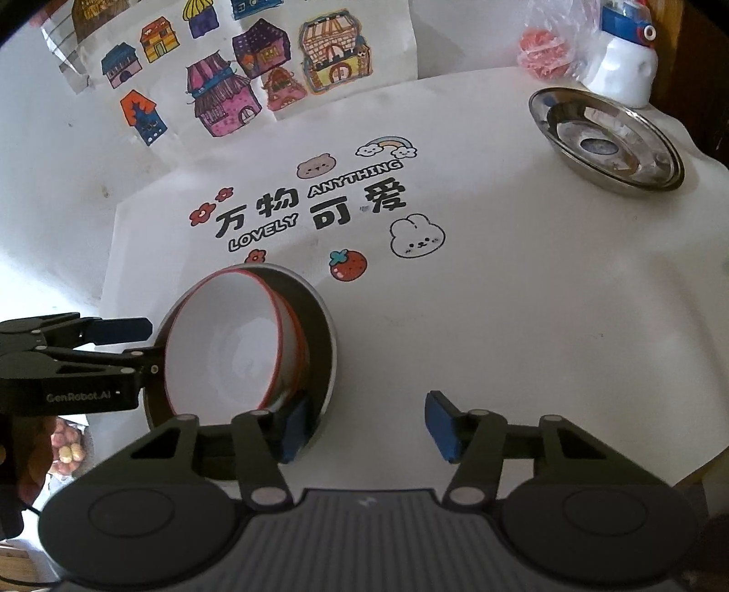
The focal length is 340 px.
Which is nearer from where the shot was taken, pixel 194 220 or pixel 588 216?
pixel 588 216

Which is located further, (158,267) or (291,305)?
(158,267)

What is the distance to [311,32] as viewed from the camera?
28.0 centimetres

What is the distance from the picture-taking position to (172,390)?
0.518 ft

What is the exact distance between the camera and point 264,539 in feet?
0.14

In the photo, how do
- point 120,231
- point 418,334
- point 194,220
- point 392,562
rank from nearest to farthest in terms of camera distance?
1. point 392,562
2. point 418,334
3. point 194,220
4. point 120,231

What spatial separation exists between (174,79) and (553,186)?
42.0cm

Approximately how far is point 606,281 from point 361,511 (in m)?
0.23

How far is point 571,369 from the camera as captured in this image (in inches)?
7.16

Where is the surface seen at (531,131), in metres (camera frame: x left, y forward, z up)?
(-0.167, 0.281, 0.191)

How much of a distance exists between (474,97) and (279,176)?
0.24m

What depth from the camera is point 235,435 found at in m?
0.08

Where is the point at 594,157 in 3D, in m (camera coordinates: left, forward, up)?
(-0.216, 0.242, 0.152)

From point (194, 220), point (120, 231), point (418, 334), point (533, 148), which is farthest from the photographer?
point (120, 231)

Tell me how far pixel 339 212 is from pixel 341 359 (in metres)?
0.13

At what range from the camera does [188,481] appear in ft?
0.18

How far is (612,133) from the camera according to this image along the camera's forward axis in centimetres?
24.8

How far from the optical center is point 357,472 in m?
0.18

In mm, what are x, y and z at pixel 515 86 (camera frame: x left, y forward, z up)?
(-186, 325, 292)

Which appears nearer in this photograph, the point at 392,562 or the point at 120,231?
the point at 392,562

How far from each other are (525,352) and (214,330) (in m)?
0.18

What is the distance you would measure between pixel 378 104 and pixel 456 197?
0.614ft

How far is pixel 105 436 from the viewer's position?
221mm
